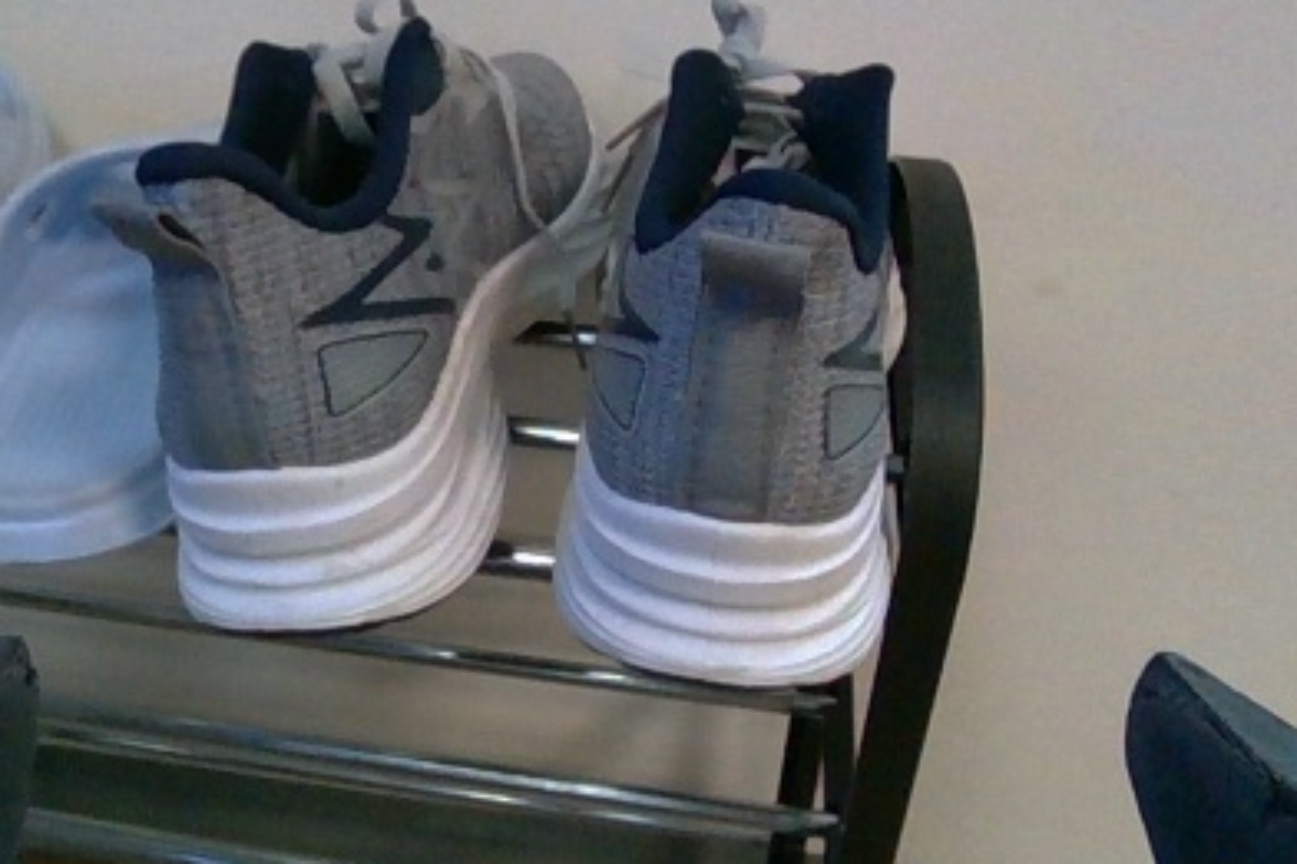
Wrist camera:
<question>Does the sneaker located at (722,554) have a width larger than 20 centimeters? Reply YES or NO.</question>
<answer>NO</answer>
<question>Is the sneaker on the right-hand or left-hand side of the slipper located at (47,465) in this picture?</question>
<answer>right</answer>
